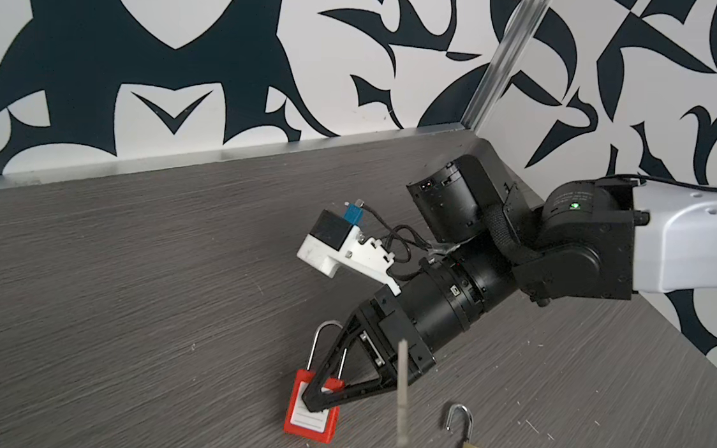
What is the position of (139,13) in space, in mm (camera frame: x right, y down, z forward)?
(-209, -189, 445)

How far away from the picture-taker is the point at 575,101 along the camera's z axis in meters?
0.753

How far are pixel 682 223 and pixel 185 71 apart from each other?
495 mm

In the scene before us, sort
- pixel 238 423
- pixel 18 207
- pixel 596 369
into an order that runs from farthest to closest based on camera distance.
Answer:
pixel 596 369 → pixel 18 207 → pixel 238 423

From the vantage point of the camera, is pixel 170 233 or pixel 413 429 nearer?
pixel 413 429

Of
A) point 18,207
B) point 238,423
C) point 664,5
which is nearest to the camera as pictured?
point 238,423

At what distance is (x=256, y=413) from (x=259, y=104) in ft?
1.244

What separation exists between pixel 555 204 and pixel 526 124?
1.906 feet

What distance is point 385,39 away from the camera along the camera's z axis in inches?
25.53

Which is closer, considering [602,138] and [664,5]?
[664,5]

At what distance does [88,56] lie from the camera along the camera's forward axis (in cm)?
44.4

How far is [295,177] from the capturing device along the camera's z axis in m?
0.579

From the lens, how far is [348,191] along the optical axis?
0.598 m

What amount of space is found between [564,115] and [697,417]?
1.642 feet

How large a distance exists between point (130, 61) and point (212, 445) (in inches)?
14.18

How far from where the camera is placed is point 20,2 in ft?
1.283

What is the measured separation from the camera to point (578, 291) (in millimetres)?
276

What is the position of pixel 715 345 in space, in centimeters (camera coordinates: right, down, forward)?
(59.2, 18.9, 64.9)

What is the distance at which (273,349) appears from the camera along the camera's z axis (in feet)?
1.313

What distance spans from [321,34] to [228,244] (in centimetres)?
29.1

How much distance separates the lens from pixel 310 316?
0.437m

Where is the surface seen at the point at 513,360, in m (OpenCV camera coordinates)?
(0.184, 0.150, 0.480)

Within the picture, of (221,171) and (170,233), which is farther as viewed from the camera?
(221,171)
